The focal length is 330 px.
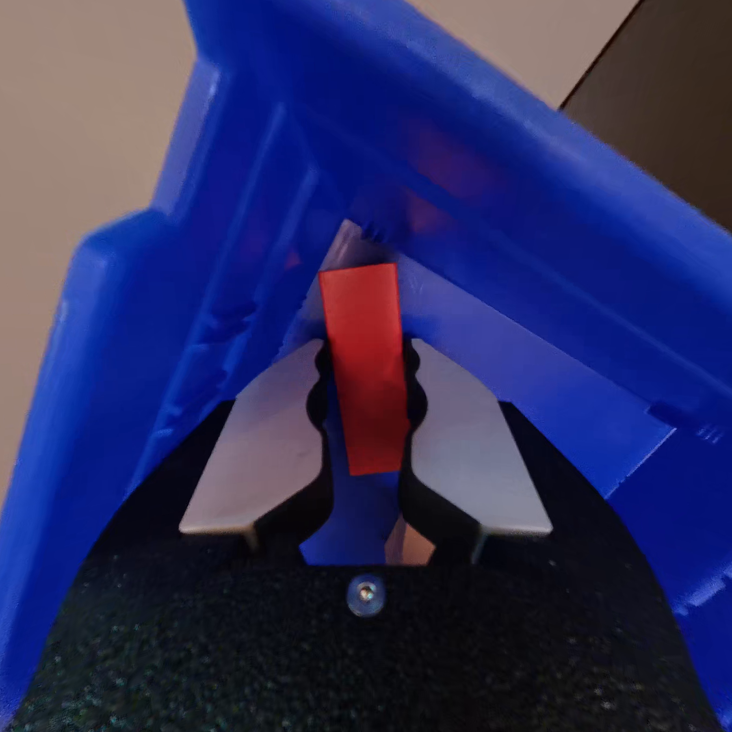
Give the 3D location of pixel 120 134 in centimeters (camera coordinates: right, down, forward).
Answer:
(-9.0, -8.5, 12.3)

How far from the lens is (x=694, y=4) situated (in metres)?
0.109

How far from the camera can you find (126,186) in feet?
0.422

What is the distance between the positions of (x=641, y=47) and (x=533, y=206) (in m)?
0.131

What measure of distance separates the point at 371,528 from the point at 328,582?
0.142 metres

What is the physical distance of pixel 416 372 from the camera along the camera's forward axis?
0.342ft

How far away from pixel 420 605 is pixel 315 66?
0.073m

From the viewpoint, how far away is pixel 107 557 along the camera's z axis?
0.057 meters

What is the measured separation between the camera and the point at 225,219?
0.056 meters

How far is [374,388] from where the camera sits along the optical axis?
135mm

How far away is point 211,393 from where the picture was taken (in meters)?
0.094

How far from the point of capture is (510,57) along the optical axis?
114 millimetres

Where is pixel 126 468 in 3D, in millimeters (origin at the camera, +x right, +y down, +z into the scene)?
(-52, 22, 71)

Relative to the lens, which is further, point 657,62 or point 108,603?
point 657,62

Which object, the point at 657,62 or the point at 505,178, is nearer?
the point at 505,178

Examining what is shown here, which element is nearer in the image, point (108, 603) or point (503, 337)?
point (108, 603)

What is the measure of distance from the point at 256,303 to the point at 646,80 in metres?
0.155

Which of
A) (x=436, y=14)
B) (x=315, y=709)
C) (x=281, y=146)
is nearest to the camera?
(x=315, y=709)

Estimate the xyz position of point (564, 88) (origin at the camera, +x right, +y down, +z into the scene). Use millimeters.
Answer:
(71, -98, 117)

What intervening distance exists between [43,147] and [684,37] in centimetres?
23.1

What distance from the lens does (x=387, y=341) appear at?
129mm

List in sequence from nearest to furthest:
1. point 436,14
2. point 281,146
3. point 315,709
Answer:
point 315,709, point 281,146, point 436,14

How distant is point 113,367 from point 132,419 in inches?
0.70
